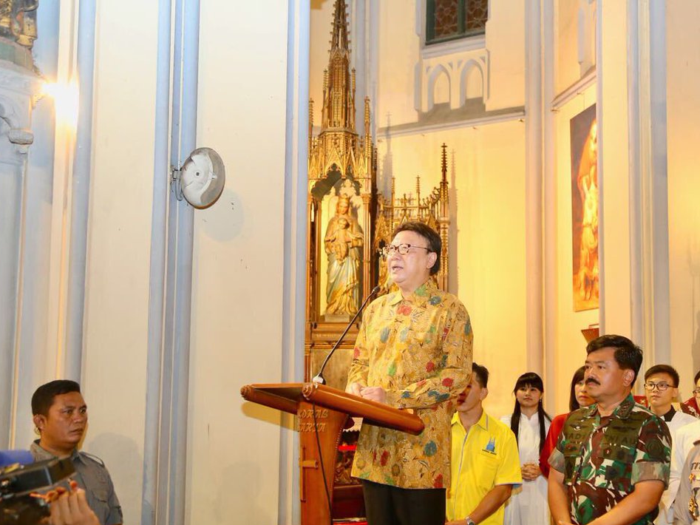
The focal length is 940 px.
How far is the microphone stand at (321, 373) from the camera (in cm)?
300.0
